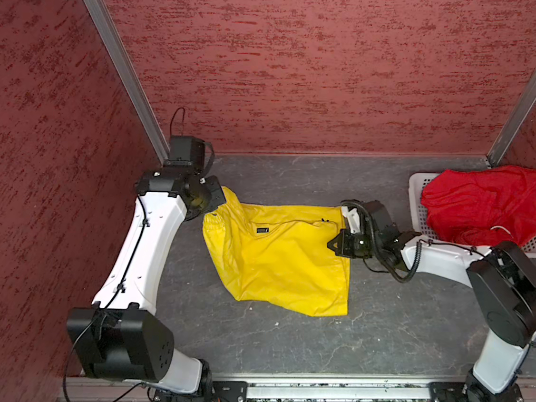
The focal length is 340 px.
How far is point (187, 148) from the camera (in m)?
0.614
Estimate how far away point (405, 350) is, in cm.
82.8
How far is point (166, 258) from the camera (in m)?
0.514
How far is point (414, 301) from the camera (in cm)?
90.5
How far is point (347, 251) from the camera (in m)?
0.831
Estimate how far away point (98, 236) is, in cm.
89.6
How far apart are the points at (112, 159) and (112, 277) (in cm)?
62.4
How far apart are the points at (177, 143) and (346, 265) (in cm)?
56.6
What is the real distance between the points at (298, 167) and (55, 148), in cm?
68.7
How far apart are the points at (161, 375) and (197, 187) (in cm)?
28.7
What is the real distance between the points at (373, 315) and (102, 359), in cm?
62.2
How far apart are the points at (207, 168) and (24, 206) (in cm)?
35.7
